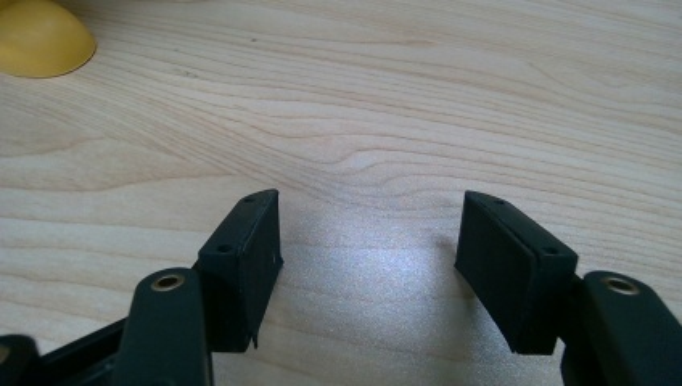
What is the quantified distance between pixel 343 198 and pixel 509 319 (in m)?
0.064

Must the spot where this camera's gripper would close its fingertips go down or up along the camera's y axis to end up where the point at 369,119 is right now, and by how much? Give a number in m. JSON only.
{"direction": "up", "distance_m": 0.035}

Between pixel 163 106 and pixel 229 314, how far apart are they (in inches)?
4.22

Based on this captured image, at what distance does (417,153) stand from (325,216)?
0.140 ft

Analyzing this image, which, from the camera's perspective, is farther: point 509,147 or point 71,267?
point 509,147

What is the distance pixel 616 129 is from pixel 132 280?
18.3cm

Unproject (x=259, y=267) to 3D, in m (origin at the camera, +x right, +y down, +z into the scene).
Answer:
(-0.018, 0.016, 0.076)

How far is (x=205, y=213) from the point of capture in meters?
0.117

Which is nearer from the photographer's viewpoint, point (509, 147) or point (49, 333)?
point (49, 333)

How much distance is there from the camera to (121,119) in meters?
0.138

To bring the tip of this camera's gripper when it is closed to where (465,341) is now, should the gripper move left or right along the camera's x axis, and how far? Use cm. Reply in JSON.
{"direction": "right", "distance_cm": 2.6}

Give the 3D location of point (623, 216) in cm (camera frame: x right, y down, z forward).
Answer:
(9.6, 0.8, 11.8)

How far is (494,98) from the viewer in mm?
145

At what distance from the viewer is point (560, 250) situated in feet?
0.208

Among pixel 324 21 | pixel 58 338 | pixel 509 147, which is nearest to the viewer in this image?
pixel 58 338

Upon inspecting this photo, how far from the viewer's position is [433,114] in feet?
0.460

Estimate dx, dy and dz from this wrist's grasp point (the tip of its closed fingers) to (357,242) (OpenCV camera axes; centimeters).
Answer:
(-0.3, 0.9, 0.0)

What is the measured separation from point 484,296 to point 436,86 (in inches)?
3.85

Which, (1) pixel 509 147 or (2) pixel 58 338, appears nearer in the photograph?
(2) pixel 58 338

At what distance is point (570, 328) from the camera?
0.064 m

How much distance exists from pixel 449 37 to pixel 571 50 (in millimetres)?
56

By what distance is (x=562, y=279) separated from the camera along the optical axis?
0.208 feet

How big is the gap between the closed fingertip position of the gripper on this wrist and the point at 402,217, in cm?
1.3

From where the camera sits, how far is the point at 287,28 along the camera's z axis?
0.168 m

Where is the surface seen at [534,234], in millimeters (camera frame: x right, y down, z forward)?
(39, 8, 69)

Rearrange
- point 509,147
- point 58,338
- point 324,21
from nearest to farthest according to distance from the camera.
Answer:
point 58,338
point 509,147
point 324,21

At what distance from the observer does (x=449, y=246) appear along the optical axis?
0.112 m
